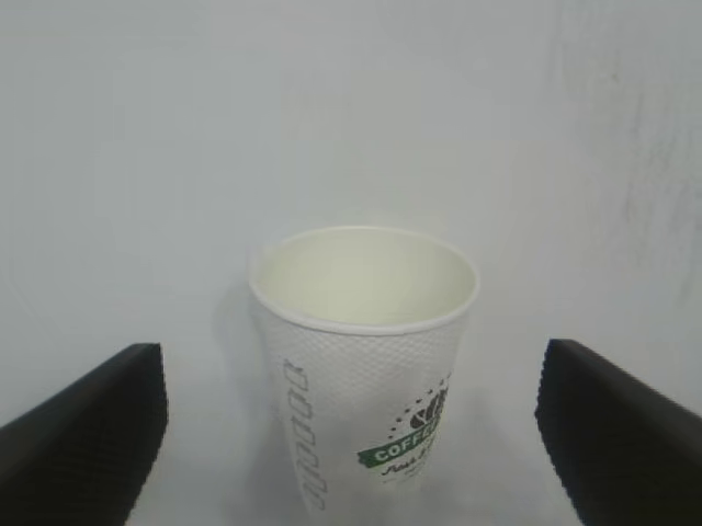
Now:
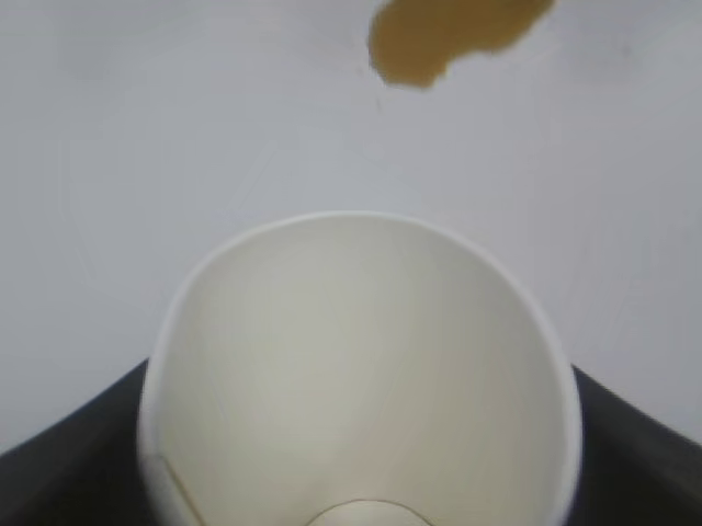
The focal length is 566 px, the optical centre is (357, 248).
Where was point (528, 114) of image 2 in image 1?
out of view
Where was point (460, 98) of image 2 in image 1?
out of view
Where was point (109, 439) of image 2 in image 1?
on the gripper
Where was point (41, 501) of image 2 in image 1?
on the gripper
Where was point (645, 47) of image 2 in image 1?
out of view
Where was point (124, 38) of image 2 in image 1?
out of view
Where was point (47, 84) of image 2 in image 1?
out of view
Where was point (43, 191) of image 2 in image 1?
out of view
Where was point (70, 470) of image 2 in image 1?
on the gripper
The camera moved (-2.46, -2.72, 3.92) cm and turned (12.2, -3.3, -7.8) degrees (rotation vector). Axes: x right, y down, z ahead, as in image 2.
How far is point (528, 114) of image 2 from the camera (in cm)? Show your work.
Same point in image 1: out of view, so can't triangulate
Estimated depth ≈ 20.4 cm
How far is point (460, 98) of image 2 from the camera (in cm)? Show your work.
Same point in image 1: out of view, so can't triangulate
Estimated depth ≈ 20.9 cm
